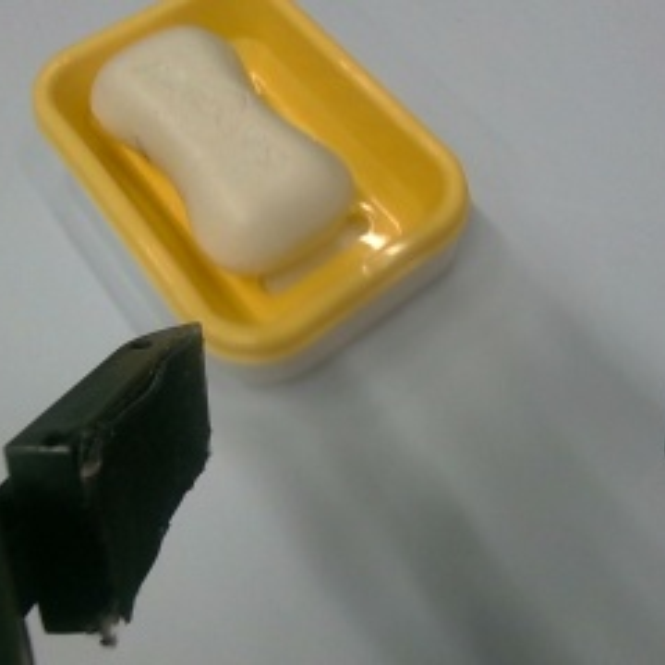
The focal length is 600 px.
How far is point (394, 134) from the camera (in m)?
0.191
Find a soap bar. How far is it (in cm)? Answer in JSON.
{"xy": [259, 178], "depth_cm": 17.0}
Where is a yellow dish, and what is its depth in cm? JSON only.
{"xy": [278, 320], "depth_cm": 15.9}
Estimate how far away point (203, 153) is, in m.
0.173
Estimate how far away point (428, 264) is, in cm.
17.9
